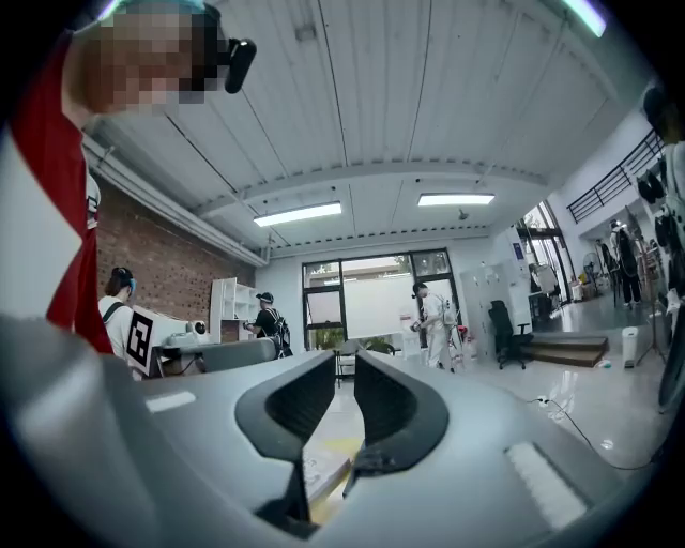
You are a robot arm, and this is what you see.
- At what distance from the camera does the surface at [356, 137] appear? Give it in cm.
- Around 131.8 cm.
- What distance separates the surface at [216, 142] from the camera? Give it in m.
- Around 1.080 m.
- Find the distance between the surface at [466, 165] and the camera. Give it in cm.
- Around 152.5 cm.
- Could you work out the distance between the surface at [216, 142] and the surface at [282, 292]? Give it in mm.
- Around 2997 mm.
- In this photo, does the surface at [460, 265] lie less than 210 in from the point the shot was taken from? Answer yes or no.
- Yes.
